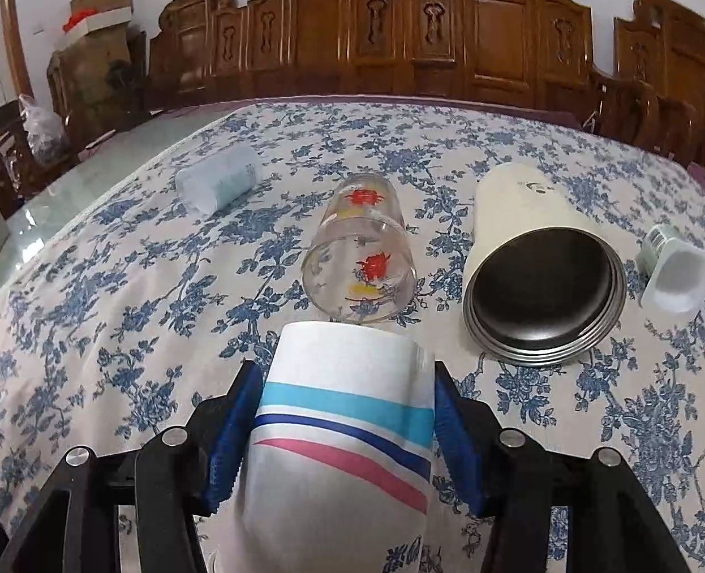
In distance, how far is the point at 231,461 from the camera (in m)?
0.078

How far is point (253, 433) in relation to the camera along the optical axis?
90 mm

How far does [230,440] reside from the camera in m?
0.080

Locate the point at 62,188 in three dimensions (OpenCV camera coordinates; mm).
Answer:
(-623, -211, 534)

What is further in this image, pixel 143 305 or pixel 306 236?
pixel 306 236

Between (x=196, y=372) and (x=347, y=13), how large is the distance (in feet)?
4.630

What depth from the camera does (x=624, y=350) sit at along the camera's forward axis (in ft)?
0.593

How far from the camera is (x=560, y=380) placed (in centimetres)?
17.4

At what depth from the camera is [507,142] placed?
1.476ft

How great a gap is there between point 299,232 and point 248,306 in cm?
9.2

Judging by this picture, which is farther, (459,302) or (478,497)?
(459,302)

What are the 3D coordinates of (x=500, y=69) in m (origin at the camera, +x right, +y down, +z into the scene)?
(0.530, -0.765, 0.978)

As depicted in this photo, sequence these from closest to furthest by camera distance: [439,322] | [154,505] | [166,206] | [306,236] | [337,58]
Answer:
1. [154,505]
2. [439,322]
3. [306,236]
4. [166,206]
5. [337,58]

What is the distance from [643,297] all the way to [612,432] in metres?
0.130

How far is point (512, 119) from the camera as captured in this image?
54.8cm

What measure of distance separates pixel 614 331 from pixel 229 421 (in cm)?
24.4

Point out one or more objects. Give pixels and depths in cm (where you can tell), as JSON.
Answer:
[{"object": "glass", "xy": [362, 258]}, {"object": "cream flask", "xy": [532, 264], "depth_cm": 18.6}, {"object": "paper cup", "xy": [345, 445], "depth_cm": 8.0}, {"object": "tablecloth", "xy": [119, 298], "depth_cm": 25.0}]

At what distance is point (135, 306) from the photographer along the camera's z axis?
0.795 ft
